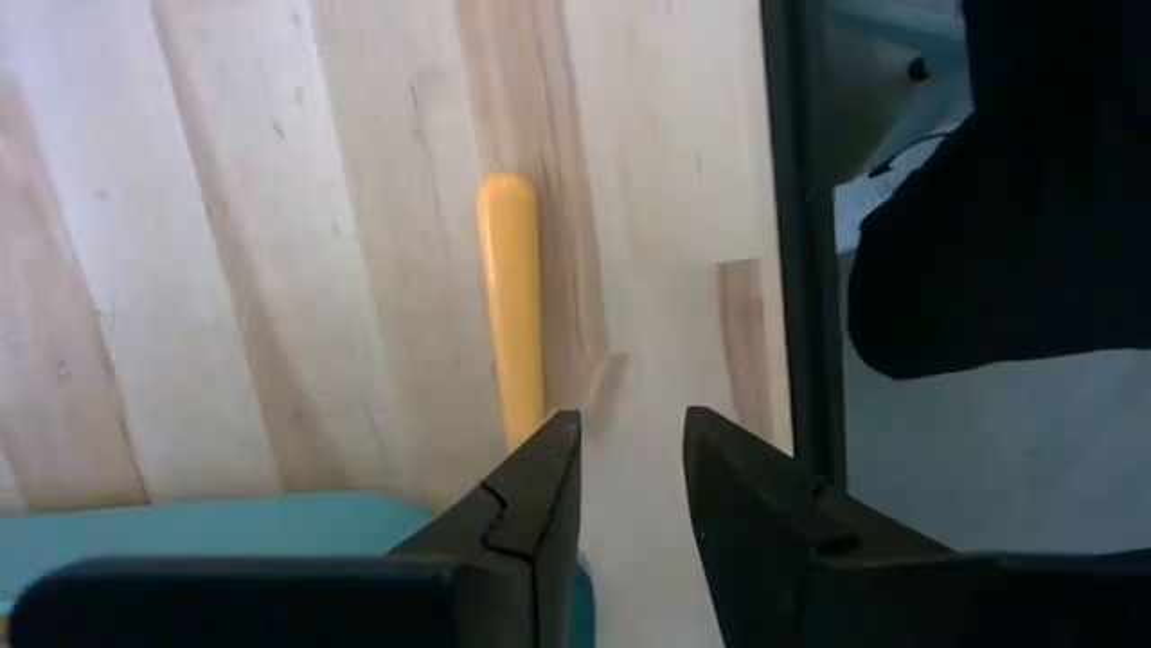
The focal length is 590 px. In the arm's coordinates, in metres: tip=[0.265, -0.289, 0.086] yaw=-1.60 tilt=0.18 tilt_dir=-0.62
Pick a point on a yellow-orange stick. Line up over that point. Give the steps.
Yellow-orange stick: pixel (509, 296)
Where the gripper would land: (583, 328)
Offset right in the image: about -0.024 m
Offset up in the image: about 0.012 m
Image right, in the arm's axes = (cos(yaw), sin(yaw)) = (cos(-1.60), sin(-1.60)) = (-0.029, -1.000)
Image up, in the arm's axes = (-sin(yaw), cos(yaw)) = (1.000, -0.029)
Move = offset right * image right + offset up * image up = -0.024 * (-0.029, -1.000) + 0.012 * (1.000, -0.029) = (0.013, 0.024) m
Goal = tip + move = (0.265, -0.289) + (0.013, 0.024) = (0.278, -0.265) m
Distance to move = sqrt(0.013^2 + 0.024^2) = 0.027 m
Already lined up (within 0.02 m)? 0.027 >= 0.02, so no
